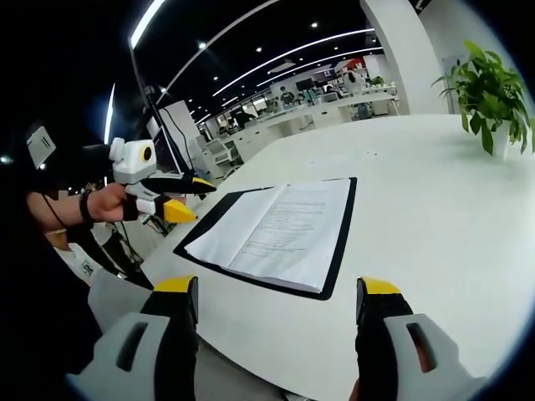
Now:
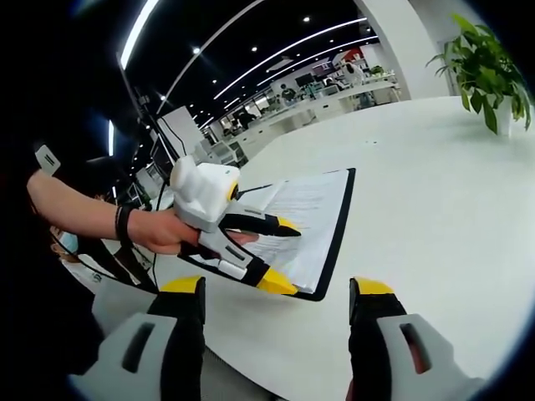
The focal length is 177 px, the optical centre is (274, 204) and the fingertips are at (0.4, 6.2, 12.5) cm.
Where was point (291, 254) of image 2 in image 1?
[297, 254]
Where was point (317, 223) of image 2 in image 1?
[322, 226]
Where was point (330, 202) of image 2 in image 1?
[334, 208]
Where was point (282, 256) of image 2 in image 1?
[288, 255]
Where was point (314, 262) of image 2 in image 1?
[320, 263]
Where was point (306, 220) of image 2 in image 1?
[311, 223]
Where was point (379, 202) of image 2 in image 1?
[380, 211]
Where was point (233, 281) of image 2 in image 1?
[233, 278]
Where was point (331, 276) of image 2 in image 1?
[337, 276]
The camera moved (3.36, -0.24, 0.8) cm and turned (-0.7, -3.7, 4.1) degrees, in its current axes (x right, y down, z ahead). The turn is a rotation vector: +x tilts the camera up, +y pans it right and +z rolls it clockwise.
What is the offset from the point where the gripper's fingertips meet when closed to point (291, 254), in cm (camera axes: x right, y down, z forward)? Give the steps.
In image 1: (297, 254)
Lens distortion: small
With the camera's turn undone = (297, 254) rotated by (0.7, 3.7, -4.1) degrees = (312, 250)
Parallax in x = 312 − 291 = 21 px
Pixels from centre = 312 − 274 = 38 px
Depth = (focal length × move right − pixels from centre × move ahead) ÷ parallax = (177 × 3.36 − 38 × 0.8) ÷ 21 = (594.72 − 30.4) ÷ 21 = 564.32 ÷ 21 = 26.9 cm
Right of the camera ≈ 2.7 cm
Down from the camera ≈ 7.9 cm
From the fingertips = (right, down, depth) − fingertips = (2.7, 7.9, 26.9) − (0.4, 6.2, 12.5) = (2.3, 1.7, 14.4) cm
Between the fingers? no
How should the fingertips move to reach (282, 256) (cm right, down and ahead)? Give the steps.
In image 1: (288, 255)
Lens distortion: small
With the camera's turn undone = (288, 255) rotated by (0.7, 3.7, -4.1) degrees = (303, 252)
Parallax in x = 303 − 282 = 21 px
Pixels from centre = 303 − 274 = 29 px
Depth = (focal length × move right − pixels from centre × move ahead) ÷ parallax = (177 × 3.36 − 29 × 0.8) ÷ 21 = (594.72 − 23.2) ÷ 21 = 571.52 ÷ 21 = 27.2 cm
Right of the camera = (x − centre x) × depth ÷ focal length = (282 − 274) × 27.2 ÷ 177 = 1.2 cm
Down from the camera = (y − centre y) × depth ÷ focal length = (256 − 204) × 27.2 ÷ 177 = 8.0 cm
From the fingertips = (right, down, depth) − fingertips = (1.2, 8.0, 27.2) − (0.4, 6.2, 12.5) = (0.8, 1.8, 14.7) cm
Between the fingers? no
